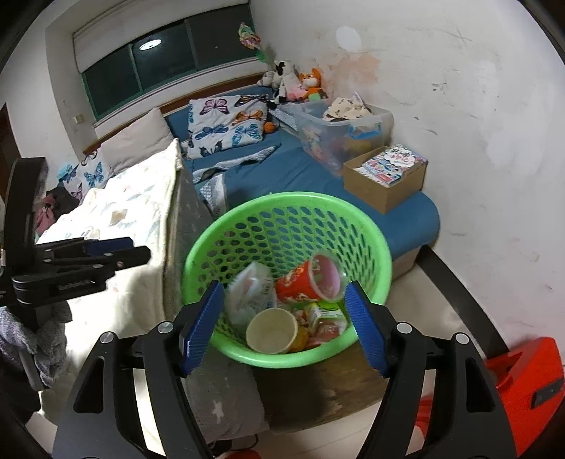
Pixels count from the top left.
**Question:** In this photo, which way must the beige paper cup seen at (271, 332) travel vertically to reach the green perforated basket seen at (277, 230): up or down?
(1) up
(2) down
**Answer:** (1) up

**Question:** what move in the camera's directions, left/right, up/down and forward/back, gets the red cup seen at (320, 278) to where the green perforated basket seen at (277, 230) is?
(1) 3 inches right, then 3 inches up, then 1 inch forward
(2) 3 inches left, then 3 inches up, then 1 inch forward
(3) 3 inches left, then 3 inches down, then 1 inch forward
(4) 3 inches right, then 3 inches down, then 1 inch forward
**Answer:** (2) 3 inches left, then 3 inches up, then 1 inch forward

